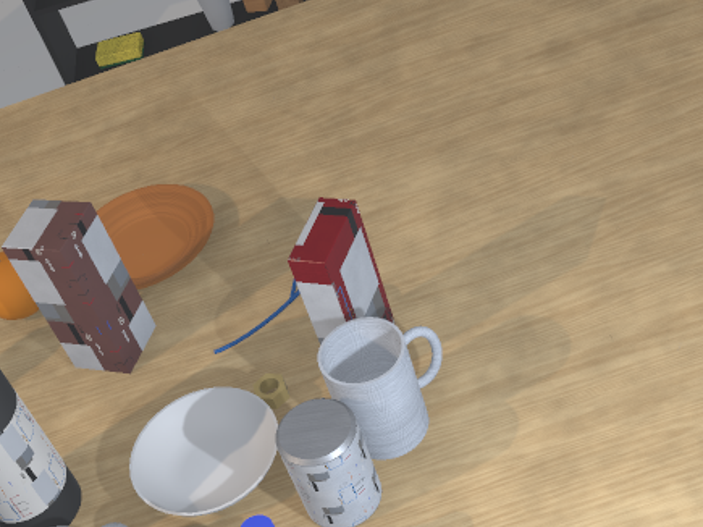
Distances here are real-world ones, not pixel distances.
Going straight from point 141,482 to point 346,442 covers 0.25 metres.
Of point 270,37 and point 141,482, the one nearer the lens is point 141,482.
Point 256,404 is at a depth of 1.23 metres.
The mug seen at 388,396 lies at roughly 1.12 metres from the camera.
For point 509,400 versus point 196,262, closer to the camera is point 509,400.
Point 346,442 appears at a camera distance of 1.06 metres.
